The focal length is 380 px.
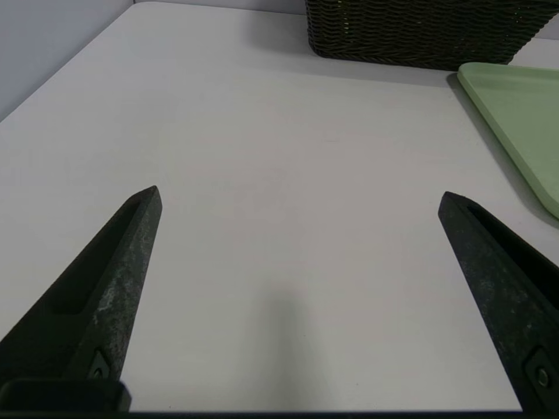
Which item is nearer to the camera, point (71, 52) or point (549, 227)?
point (549, 227)

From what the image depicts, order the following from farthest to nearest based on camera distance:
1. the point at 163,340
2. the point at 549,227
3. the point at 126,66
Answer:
the point at 126,66, the point at 549,227, the point at 163,340

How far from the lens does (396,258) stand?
0.758 feet

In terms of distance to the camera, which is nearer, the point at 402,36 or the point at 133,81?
the point at 133,81

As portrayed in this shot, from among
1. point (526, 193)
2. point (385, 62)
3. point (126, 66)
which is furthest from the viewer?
point (385, 62)

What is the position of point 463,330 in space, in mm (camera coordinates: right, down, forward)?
(97, 64, 199)

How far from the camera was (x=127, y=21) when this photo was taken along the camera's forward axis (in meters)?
0.490

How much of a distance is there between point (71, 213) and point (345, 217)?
17.9cm

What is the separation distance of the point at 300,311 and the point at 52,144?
23.3 centimetres

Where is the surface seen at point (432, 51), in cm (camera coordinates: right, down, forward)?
(17.3, -17.8, 42.6)

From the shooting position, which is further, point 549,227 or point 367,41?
point 367,41

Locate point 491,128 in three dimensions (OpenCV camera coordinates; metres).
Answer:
(0.192, -0.073, 0.343)

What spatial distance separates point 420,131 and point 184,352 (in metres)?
0.276

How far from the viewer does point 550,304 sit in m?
0.078

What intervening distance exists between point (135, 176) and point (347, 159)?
0.531 feet

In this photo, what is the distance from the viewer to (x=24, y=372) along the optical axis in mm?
61

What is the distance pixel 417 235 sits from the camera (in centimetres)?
24.6

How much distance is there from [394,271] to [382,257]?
0.038ft

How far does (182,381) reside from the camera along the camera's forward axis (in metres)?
0.168

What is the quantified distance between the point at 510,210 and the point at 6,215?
341 mm

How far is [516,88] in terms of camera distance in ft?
1.367

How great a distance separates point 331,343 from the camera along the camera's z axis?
187 mm

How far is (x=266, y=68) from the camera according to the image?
1.361 ft
